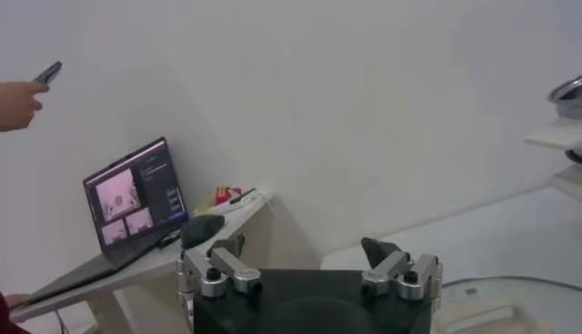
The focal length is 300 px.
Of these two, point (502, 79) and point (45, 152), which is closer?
point (502, 79)

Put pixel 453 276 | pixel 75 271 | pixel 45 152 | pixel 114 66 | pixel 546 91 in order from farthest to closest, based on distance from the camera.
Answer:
pixel 45 152, pixel 114 66, pixel 75 271, pixel 546 91, pixel 453 276

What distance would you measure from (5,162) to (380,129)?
49.57 inches

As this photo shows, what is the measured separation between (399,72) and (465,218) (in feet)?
1.093

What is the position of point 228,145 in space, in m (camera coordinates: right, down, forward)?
(-0.166, -0.059, 0.779)

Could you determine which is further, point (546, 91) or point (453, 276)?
point (546, 91)

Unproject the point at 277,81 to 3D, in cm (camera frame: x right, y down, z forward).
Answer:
(-3.5, -20.6, 70.7)

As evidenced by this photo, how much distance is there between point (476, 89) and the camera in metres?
0.593

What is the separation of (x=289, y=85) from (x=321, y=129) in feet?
0.415

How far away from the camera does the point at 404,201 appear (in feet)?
2.232

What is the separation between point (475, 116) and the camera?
0.605 meters

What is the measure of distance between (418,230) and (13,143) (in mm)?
1293

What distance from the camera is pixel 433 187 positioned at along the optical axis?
2.154ft

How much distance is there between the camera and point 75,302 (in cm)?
55.5

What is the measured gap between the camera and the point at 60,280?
0.711 metres

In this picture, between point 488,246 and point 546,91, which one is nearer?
point 488,246

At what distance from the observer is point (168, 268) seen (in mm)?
471

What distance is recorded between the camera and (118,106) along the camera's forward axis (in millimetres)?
854

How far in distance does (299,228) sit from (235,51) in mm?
468

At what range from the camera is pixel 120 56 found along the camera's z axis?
0.820m

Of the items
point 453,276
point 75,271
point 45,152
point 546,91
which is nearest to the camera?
point 453,276

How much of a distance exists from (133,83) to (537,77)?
0.947 meters

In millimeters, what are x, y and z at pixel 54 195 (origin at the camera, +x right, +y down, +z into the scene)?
(-807, 92, 1001)
